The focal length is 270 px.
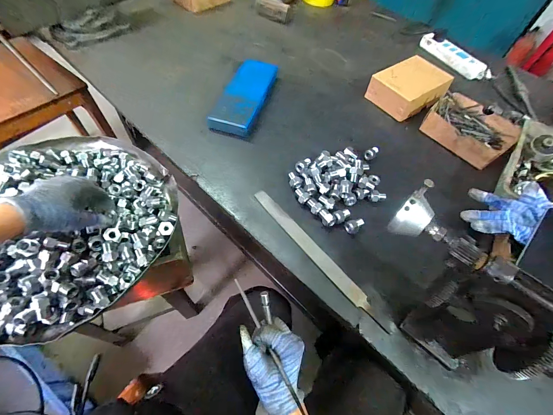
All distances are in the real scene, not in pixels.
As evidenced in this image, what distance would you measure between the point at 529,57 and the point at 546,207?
73.06 inches

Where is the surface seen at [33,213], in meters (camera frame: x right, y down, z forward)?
(-0.279, 0.007, 0.311)

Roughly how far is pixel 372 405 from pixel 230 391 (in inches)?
8.47

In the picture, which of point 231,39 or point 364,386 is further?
point 231,39

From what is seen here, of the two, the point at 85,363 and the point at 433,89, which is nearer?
the point at 433,89

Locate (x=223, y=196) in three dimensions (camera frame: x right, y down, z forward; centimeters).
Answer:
(-9.8, -2.1, 49.8)

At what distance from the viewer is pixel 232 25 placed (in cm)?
82.2

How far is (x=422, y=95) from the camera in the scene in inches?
24.04

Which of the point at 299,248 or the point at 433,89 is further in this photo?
the point at 433,89

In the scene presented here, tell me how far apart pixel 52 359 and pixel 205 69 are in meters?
0.958

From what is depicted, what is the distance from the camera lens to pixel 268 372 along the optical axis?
326 mm

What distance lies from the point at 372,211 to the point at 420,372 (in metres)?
0.246

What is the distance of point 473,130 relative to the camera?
596 millimetres

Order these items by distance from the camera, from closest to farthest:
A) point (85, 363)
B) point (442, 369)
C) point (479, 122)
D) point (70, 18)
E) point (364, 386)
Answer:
1. point (442, 369)
2. point (364, 386)
3. point (479, 122)
4. point (70, 18)
5. point (85, 363)

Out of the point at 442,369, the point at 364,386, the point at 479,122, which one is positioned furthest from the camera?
the point at 479,122

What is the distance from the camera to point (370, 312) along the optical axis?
0.395 m

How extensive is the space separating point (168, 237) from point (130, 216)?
7.1 cm

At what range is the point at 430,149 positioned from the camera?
1.940 ft

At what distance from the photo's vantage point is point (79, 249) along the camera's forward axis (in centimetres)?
40.7

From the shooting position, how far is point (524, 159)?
1.862ft

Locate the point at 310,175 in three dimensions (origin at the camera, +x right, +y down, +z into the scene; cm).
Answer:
(6.4, -6.0, 50.8)

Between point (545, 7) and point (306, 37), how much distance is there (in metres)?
1.766

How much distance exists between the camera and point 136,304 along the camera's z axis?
3.114ft
